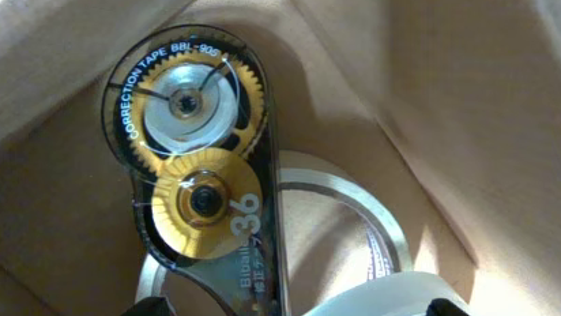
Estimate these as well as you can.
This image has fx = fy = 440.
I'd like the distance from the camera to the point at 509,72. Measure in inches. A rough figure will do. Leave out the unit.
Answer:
3
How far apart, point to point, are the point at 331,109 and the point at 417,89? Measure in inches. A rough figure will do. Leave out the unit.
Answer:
2
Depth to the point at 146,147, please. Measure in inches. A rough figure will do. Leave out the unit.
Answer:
5
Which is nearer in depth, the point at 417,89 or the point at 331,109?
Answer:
point at 417,89
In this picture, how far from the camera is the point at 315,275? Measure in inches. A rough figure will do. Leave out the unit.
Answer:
7
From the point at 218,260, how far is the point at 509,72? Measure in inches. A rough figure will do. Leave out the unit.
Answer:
3
